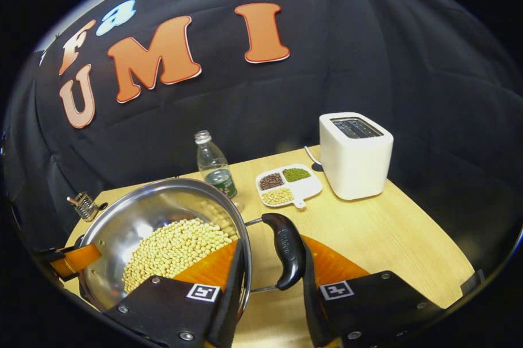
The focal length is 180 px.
need width of the little divided dish at (x=287, y=184)
I need it in cm. Use a full sentence.
Answer: In reality, the little divided dish at (x=287, y=184) is 15.9 cm wide.
How far away from the viewer does the little divided dish at (x=287, y=184) sit? I need it in cm. Use a full sentence.
Answer: Looking through the camera, the little divided dish at (x=287, y=184) is about 46.2 cm away.
Tell me the distance from the camera to the white toaster at (x=356, y=142). I need it in cm. Use a full sentence.
Answer: The z-distance from the camera to the white toaster at (x=356, y=142) is 31.2 cm.
Tell me how far it is between the little divided dish at (x=287, y=184) and the white toaster at (x=356, y=142). I need it in cm. Use a full sentence.
Answer: The little divided dish at (x=287, y=184) and the white toaster at (x=356, y=142) are 21.7 cm apart.
